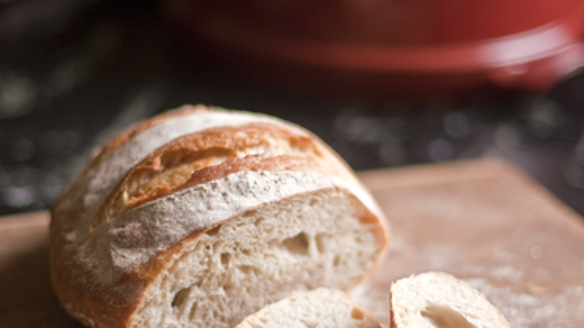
**Question:** Is the spot at (x=439, y=13) at a shallower depth than the crusty bread loaf at (x=205, y=228)?
**Answer:** No

**Question:** How much is the distance from the spot at (x=163, y=300) to the crusty bread loaf at (x=205, y=228)? In centimeters, please.
**Answer:** 3.9 cm

**Question:** How far apart, point to point, are the spot at (x=439, y=13) and the spot at (x=259, y=13)? In centimeters, please.
**Answer:** 11.9 cm

**Question:** Which one is closer to the lens, the spot at (x=163, y=300) or the spot at (x=569, y=55), in this image?
**Answer:** The spot at (x=163, y=300)

**Question:** What distance is the spot at (x=259, y=13) from the camera at? In centimeters, please.
**Answer:** 89.8 cm

